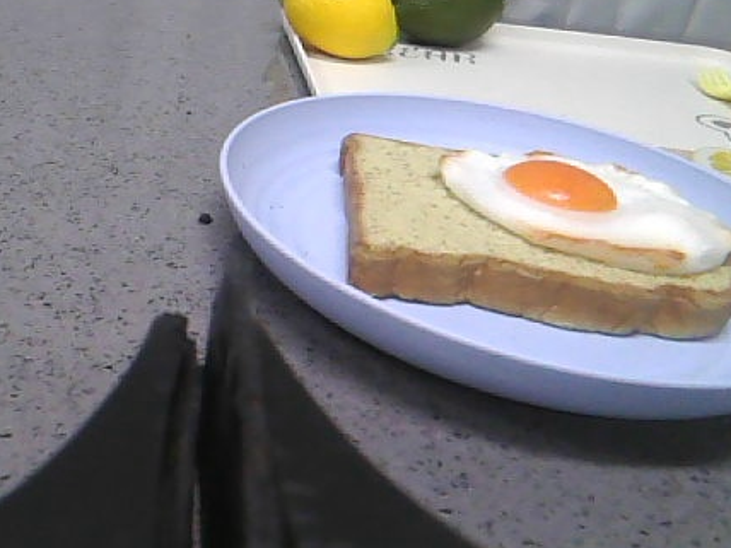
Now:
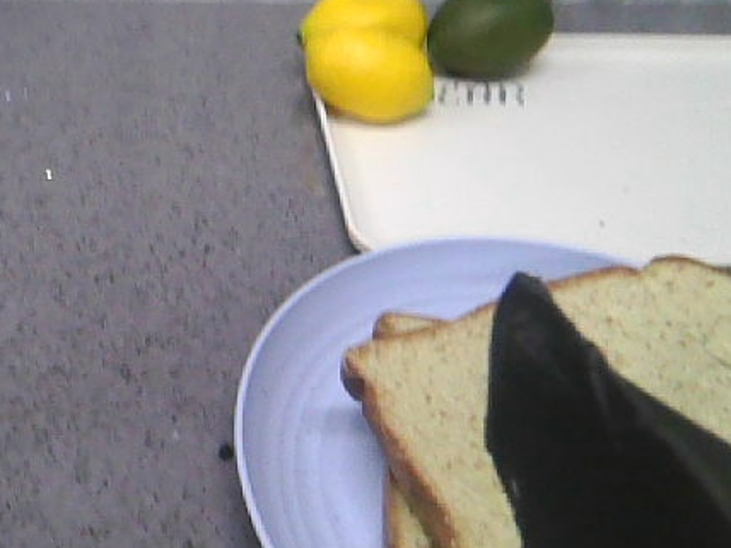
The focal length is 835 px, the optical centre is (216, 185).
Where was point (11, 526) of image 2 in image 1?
[7, 241]
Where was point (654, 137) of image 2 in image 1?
[589, 91]
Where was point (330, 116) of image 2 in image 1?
[304, 49]
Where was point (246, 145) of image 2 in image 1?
[227, 61]
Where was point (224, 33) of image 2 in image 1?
[207, 1]
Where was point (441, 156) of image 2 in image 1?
[402, 83]
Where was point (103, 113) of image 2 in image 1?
[95, 31]
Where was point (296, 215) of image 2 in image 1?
[271, 102]
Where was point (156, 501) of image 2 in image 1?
[141, 239]
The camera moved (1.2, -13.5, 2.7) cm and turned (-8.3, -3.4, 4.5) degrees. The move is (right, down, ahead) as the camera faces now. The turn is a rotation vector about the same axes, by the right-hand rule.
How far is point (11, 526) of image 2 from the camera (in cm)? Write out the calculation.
Same point in image 1: (7, 241)
Lens distortion: small
With the camera's turn undone = (7, 241) rotated by (8.3, 3.4, -4.5) degrees = (59, 134)
Disparity in y = 134 - 526 = -392 px
Pixels from centre = 134 - 185 = -51 px
Depth = (focal length * move down - pixels from centre * move ahead) / disparity = (835 * (-13.5) - (-51) * 2.7) / (-392) = (-11272.5 - (-137.7)) / (-392) = -11134.8 / (-392) = 28.4 cm
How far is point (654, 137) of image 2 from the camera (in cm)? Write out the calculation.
Same point in image 1: (589, 91)
Lens distortion: small
With the camera's turn undone = (589, 91) rotated by (8.3, 3.4, -4.5) degrees = (649, -72)
Disparity in y = -72 - 137 = -209 px
Pixels from centre = -72 - 185 = -257 px
Depth = (focal length * move down - pixels from centre * move ahead) / disparity = (835 * (-13.5) - (-257) * 2.7) / (-209) = (-11272.5 - (-693.9)) / (-209) = -10578.6 / (-209) = 50.6 cm
